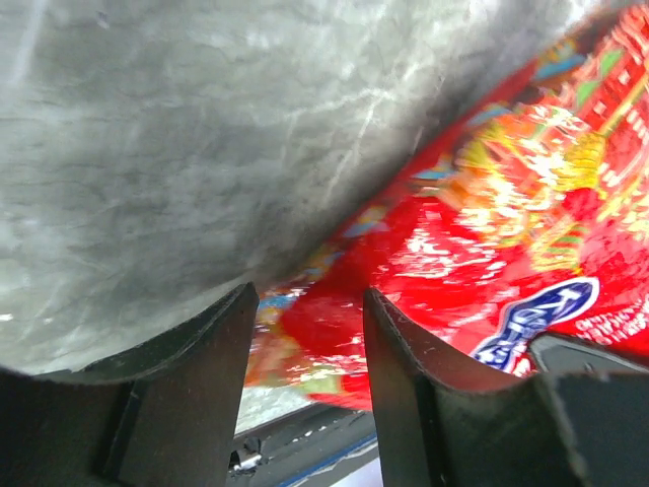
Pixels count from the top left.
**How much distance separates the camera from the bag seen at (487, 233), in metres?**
Roughly 0.144 m.

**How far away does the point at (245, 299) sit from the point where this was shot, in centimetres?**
Roughly 13.4 cm.

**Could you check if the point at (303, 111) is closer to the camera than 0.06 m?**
No.

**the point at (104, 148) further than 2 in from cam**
Yes.

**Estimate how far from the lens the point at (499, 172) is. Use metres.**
Roughly 0.133 m.

